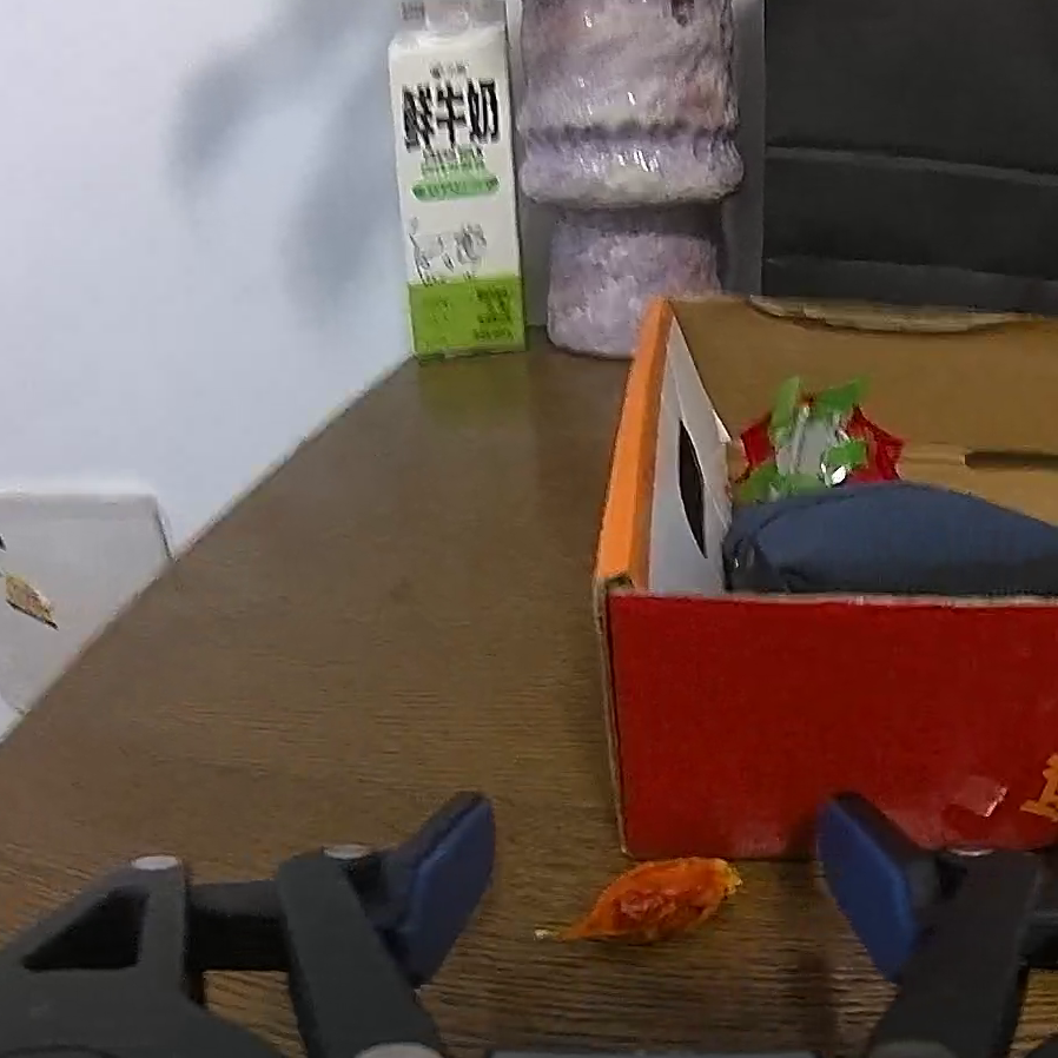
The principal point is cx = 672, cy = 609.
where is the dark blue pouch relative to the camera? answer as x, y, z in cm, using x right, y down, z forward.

(5.0, -1.0, 17.7)

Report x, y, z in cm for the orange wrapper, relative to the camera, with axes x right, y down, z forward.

(0.0, 6.2, 17.0)

